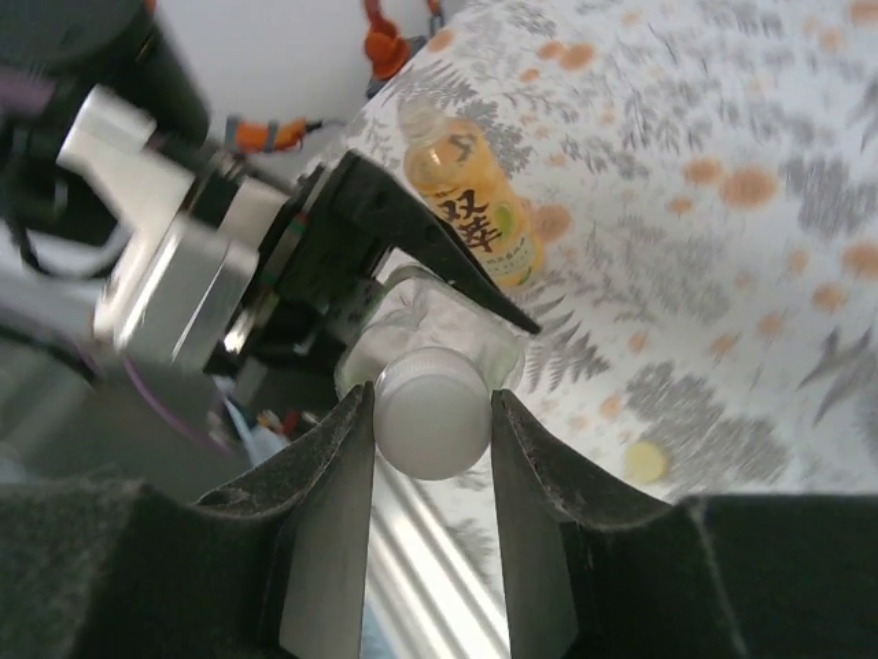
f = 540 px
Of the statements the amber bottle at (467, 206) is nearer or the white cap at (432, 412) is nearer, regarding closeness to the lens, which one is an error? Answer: the amber bottle is nearer
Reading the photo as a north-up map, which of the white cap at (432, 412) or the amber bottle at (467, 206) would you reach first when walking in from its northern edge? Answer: the amber bottle
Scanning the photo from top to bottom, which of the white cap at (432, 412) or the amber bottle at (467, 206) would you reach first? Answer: the amber bottle
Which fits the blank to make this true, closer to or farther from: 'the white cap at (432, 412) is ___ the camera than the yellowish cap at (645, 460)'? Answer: closer to
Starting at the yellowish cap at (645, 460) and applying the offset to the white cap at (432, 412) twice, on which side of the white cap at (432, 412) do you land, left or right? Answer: left
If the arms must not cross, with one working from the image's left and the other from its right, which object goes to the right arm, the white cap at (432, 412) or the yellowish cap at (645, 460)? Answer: the yellowish cap
